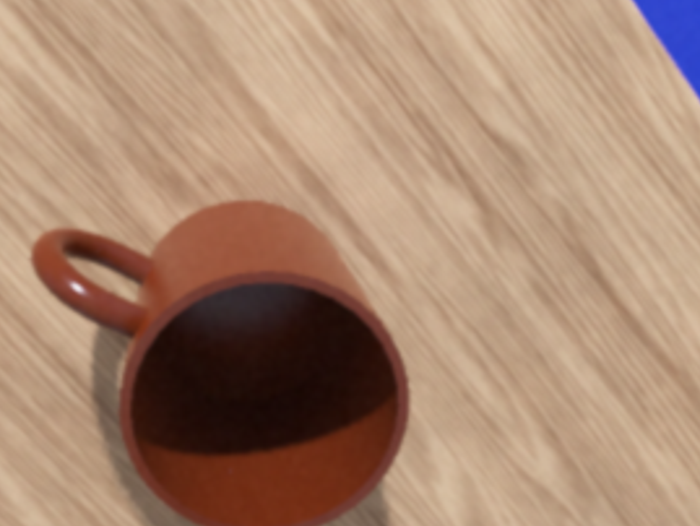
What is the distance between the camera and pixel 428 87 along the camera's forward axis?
299 mm

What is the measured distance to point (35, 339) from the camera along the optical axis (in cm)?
29.9

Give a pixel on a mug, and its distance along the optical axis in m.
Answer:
(243, 365), 0.312 m

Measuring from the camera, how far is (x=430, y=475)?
34.3cm

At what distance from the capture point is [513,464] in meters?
0.348

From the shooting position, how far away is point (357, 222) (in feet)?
1.012

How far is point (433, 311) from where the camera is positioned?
324 millimetres
